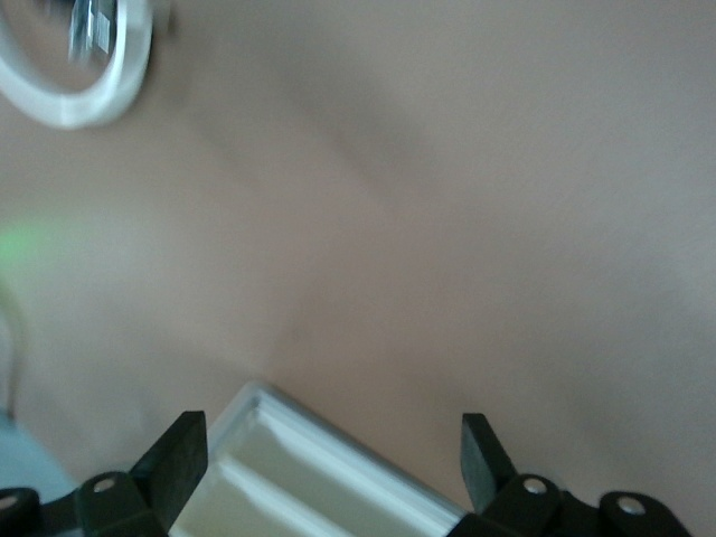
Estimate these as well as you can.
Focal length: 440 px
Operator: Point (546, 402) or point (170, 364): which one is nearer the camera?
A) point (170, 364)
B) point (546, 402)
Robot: B) point (546, 402)
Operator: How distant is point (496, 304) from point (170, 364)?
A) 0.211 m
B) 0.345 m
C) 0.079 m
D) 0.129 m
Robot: B) 0.345 m
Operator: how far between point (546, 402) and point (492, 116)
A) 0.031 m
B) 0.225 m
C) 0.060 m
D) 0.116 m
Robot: B) 0.225 m
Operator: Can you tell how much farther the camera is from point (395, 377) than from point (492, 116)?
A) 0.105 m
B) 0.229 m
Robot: A) 0.105 m
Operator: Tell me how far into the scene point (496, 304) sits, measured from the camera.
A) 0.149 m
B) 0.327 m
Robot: B) 0.327 m
